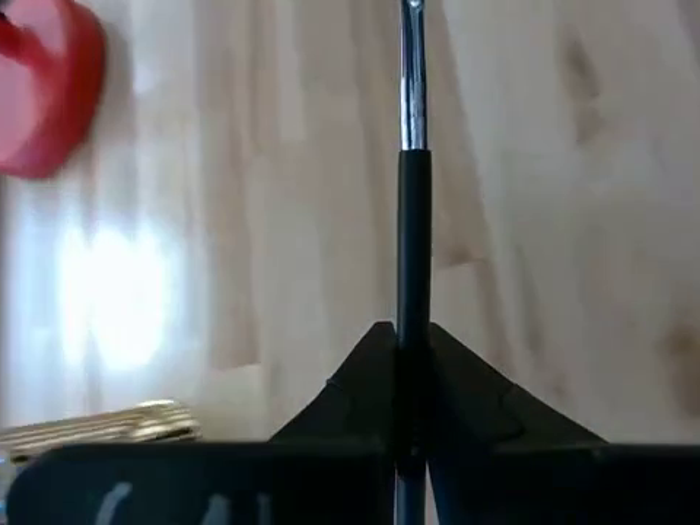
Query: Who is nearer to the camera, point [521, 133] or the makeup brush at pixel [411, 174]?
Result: makeup brush at pixel [411, 174]
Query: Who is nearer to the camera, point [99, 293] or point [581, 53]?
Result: point [581, 53]
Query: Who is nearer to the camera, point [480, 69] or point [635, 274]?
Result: point [635, 274]
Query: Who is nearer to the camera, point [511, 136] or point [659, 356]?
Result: point [659, 356]
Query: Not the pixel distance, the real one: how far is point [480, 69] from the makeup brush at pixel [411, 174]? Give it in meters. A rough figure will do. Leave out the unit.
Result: 0.16
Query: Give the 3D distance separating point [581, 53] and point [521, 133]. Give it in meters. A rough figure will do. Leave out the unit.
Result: 0.04
